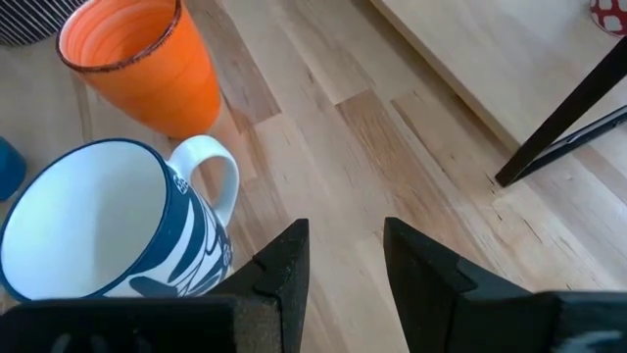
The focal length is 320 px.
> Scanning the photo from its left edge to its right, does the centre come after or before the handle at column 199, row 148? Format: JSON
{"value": "after"}
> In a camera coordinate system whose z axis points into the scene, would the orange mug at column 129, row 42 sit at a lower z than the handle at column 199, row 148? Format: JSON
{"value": "no"}
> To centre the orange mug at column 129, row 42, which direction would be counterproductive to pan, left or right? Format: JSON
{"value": "right"}
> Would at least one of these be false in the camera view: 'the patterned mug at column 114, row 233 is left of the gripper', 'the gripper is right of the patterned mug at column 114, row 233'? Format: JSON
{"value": "no"}
